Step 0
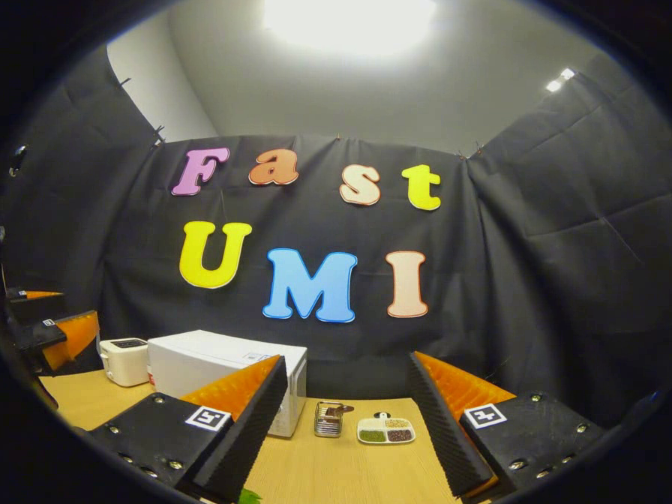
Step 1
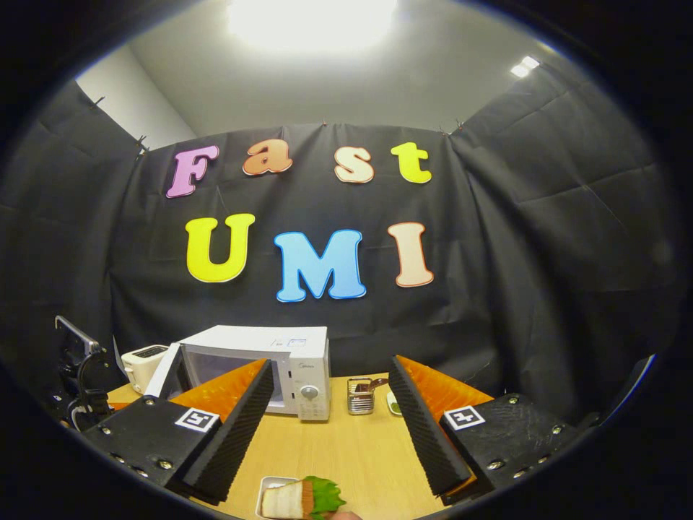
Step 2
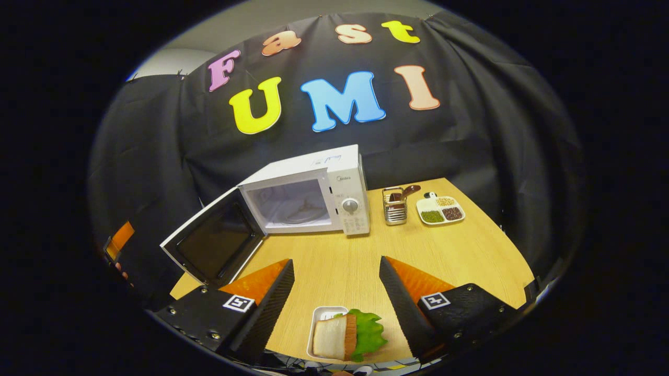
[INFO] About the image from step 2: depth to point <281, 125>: 723 millimeters
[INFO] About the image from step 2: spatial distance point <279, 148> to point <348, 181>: 510 millimeters
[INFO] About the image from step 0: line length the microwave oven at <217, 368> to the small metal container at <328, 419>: 301 millimeters
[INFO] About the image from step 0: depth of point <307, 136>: 1105 millimeters
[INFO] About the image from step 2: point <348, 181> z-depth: 424 millimeters
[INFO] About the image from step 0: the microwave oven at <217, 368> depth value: 449 millimeters
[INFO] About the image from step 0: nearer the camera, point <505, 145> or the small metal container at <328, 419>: the small metal container at <328, 419>
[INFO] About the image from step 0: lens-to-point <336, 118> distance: 2085 millimeters
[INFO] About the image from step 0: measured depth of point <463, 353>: 783 millimeters
